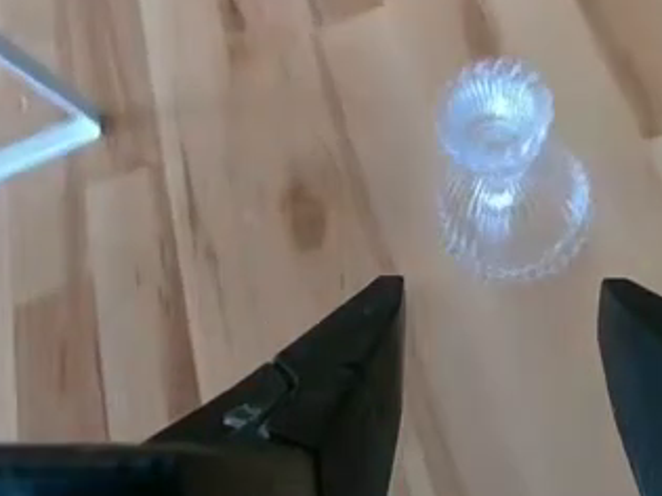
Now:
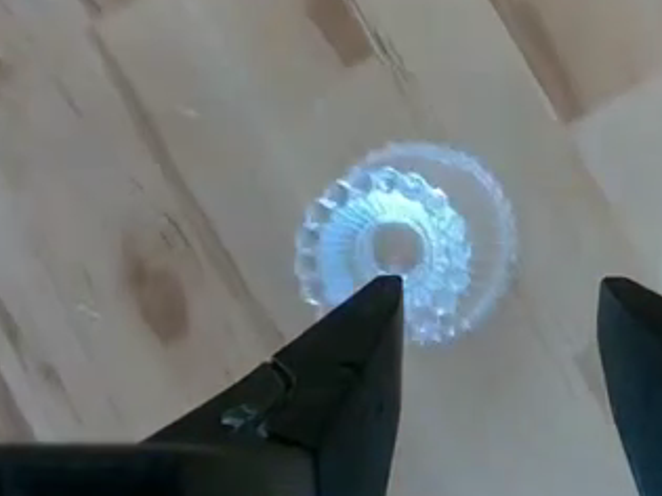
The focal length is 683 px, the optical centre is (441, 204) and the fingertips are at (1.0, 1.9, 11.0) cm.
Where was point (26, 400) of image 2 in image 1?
[188, 272]
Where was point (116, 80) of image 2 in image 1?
[320, 67]
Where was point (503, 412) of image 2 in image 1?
[562, 354]
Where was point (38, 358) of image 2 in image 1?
[207, 242]
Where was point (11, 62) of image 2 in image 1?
[253, 46]
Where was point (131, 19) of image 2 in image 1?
[341, 31]
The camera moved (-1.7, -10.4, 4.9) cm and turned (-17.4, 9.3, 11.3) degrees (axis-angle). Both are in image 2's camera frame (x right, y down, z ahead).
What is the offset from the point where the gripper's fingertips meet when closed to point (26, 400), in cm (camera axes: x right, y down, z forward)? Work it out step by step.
Match in image 1: (188, 272)
Lens distortion: small
Without the rotation = (188, 272) rotated by (17.4, -9.3, -11.3) degrees = (50, 125)
Disparity in y = 125 - 400 = -275 px
Pixels from centre = 125 - 204 = -79 px
Depth = (focal length * move down - pixels from centre * move ahead) / disparity = (683 * (-10.4) - (-79) * 4.9) / (-275) = (-7103.2 - (-387.1)) / (-275) = -6716.1 / (-275) = 24.4 cm
Right of the camera ≈ -15.0 cm
Down from the camera ≈ 7.1 cm
From the fingertips = (right, down, depth) - fingertips = (-15.0, 7.1, 24.4) - (1.0, 1.9, 11.0) = (-16.0, 5.2, 13.4) cm
Between the fingers? no
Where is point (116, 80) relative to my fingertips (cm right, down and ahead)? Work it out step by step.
Match in image 1: (320, 67)
Lens distortion: small
Without the rotation = (320, 67) rotated by (17.4, -9.3, -11.3) degrees = (128, -138)
Disparity in y = -138 - 80 = -218 px
Pixels from centre = -138 - 204 = -342 px
Depth = (focal length * move down - pixels from centre * move ahead) / disparity = (683 * (-10.4) - (-342) * 4.9) / (-218) = (-7103.2 - (-1675.8)) / (-218) = -5427.4 / (-218) = 24.9 cm
Right of the camera ≈ -12.0 cm
Down from the camera ≈ -4.5 cm
From the fingertips = (right, down, depth) - fingertips = (-12.0, -4.5, 24.9) - (1.0, 1.9, 11.0) = (-13.0, -6.4, 13.9) cm
Between the fingers? no
